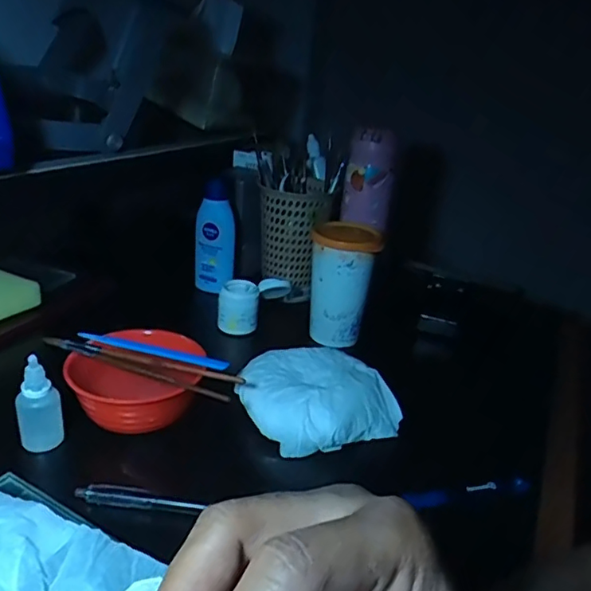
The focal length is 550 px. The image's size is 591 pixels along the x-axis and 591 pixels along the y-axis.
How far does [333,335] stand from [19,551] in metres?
0.363

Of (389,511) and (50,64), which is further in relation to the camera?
(50,64)

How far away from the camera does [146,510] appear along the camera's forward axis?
0.376 meters

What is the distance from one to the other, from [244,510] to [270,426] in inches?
10.70

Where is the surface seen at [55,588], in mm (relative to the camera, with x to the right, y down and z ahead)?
(-133, 162, 304)

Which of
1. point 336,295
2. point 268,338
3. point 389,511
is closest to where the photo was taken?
point 389,511

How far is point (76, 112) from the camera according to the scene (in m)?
0.650

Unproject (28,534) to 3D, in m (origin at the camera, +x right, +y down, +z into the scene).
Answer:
(-0.161, 0.144, 0.331)

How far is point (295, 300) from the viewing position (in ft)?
2.269

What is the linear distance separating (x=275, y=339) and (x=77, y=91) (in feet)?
1.233

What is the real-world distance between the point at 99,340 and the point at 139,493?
14.8cm

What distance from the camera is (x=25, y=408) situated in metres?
0.407

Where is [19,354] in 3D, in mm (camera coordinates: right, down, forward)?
(-279, 59, 557)

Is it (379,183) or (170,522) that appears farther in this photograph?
(379,183)

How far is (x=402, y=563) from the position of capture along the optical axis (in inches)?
6.42

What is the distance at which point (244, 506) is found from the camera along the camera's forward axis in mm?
176

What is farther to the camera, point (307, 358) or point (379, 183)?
point (379, 183)

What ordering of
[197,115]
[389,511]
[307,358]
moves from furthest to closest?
[197,115] > [307,358] > [389,511]

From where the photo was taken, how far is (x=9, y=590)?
294 millimetres

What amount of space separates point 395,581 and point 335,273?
41.9cm

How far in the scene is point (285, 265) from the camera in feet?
2.235

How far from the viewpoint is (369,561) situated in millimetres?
158

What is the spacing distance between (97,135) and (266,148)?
0.800 ft
